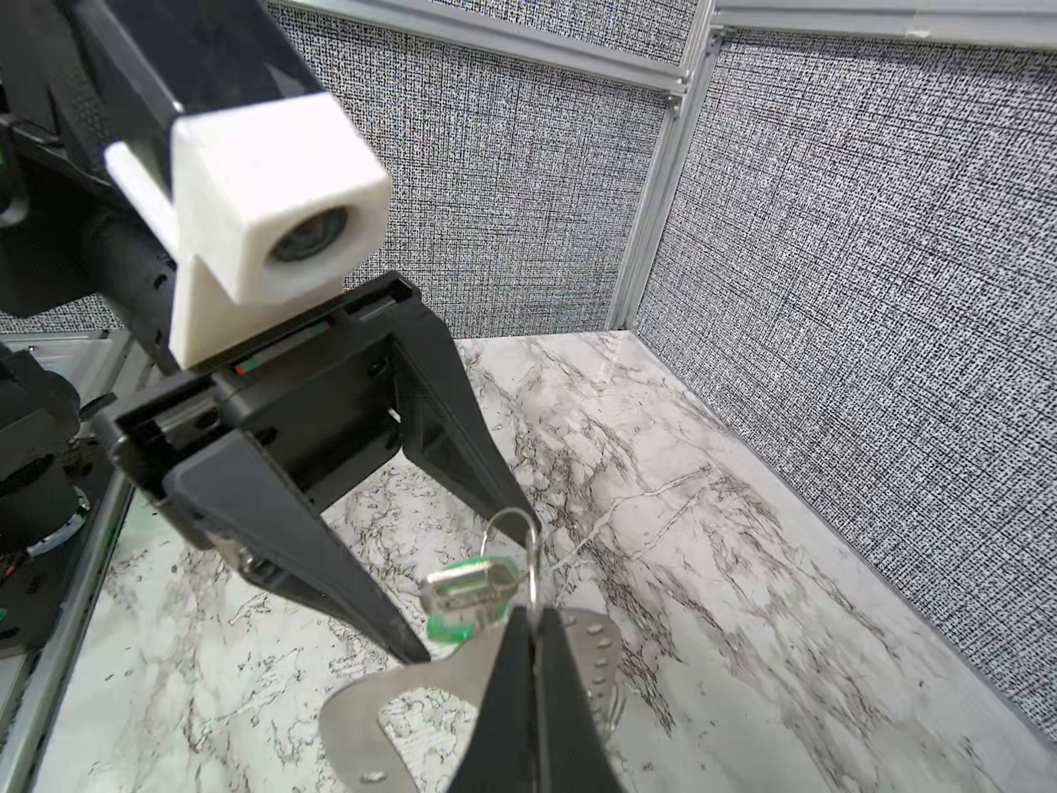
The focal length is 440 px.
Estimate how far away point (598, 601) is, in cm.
41.1
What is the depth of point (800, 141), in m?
0.576
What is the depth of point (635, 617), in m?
0.403
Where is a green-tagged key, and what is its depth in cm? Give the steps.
Position in the image: (467, 593)
Edges: (427, 613), (518, 582)
Span in the image = √((518 − 427)² + (613 − 582)²) = 96 px
Real span ≈ 2.7 cm
Distance = focal length × real span / span in the image = 440 × 2.7 / 96 = 12.4 cm
